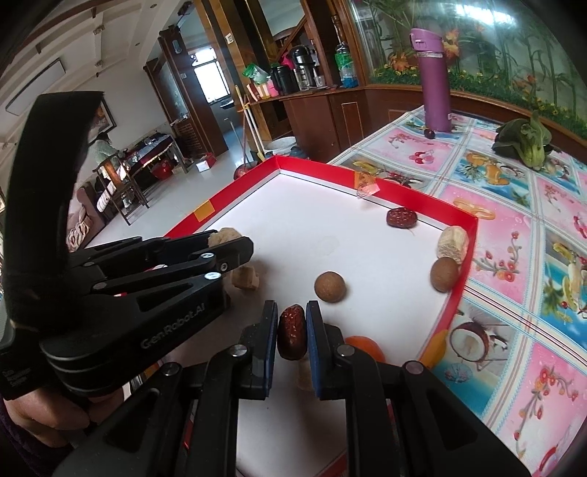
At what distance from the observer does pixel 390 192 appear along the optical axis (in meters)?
0.200

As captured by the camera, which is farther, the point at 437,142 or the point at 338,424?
the point at 437,142

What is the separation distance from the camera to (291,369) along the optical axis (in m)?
0.130

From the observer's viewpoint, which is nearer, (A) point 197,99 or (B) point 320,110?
(B) point 320,110

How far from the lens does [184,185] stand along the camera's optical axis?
275.3 cm

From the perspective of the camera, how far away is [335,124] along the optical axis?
1269 mm

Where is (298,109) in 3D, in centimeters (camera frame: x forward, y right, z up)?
(136.2, 5.1, 96.3)

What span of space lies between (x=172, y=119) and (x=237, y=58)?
3.035 meters

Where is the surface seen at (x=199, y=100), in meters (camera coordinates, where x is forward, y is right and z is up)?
(2.699, -1.383, 2.247)

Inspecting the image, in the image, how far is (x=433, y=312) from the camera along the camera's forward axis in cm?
12.9

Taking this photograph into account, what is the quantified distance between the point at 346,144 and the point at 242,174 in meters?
1.159

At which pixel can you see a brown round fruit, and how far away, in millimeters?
[330, 286], 145 millimeters

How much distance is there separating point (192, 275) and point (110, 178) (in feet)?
10.672

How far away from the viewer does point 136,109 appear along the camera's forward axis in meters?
3.082

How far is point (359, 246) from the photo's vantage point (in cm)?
18.6

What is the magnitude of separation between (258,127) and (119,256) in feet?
6.875

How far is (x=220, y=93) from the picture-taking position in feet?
13.031

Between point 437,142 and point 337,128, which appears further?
point 337,128

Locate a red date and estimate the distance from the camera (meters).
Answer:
[292, 332], 0.108 meters
